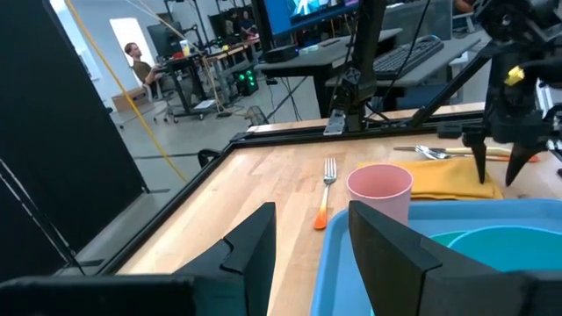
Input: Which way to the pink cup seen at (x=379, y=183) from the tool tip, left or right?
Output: right
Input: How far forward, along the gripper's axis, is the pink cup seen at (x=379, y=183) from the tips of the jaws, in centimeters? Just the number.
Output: 27.3
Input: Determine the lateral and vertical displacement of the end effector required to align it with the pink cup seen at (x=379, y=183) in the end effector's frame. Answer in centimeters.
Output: 12.6 right, 11.2 down
